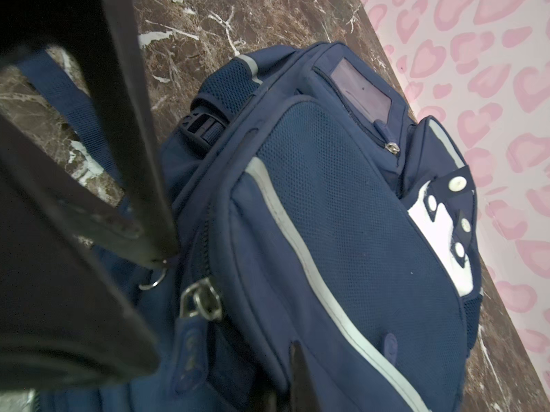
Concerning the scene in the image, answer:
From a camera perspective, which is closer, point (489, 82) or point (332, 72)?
point (332, 72)

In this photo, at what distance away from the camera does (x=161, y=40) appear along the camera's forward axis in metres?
0.26

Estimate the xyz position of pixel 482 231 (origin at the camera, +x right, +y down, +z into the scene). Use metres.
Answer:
(0.432, 0.050, 0.472)

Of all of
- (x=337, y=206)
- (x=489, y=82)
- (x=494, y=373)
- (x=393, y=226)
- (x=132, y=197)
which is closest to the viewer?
(x=132, y=197)

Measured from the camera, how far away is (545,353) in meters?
0.42

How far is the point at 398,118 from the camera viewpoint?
0.849 ft

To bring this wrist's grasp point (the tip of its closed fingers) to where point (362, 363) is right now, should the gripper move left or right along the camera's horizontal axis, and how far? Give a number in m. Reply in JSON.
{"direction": "right", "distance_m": 0.042}

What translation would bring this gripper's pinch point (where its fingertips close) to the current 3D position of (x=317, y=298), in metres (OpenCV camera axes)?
(0.019, -0.010, 0.013)

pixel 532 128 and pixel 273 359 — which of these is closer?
pixel 273 359

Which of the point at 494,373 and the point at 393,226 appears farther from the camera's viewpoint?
the point at 494,373

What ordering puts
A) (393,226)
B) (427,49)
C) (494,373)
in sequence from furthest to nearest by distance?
(427,49)
(494,373)
(393,226)

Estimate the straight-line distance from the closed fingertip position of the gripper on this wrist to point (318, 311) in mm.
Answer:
23

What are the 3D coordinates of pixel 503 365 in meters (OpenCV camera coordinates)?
(0.366, 0.240, 0.362)

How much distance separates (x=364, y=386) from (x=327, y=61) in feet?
0.80

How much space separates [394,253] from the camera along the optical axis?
16.3cm

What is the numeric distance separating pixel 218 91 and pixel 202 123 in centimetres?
4.3

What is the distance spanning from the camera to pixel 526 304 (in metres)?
0.43

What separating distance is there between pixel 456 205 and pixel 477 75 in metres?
0.38

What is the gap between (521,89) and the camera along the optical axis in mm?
405

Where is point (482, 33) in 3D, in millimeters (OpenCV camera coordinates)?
(401, -312, 439)

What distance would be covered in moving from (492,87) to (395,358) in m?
0.55

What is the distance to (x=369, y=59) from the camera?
0.50m

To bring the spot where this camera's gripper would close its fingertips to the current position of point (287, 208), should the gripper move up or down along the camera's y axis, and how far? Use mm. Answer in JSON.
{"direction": "up", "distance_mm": 49}

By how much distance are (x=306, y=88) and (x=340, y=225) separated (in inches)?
4.47

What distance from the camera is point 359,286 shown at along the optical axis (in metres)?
0.14

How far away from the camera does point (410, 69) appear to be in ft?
1.79

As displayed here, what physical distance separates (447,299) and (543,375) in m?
0.49
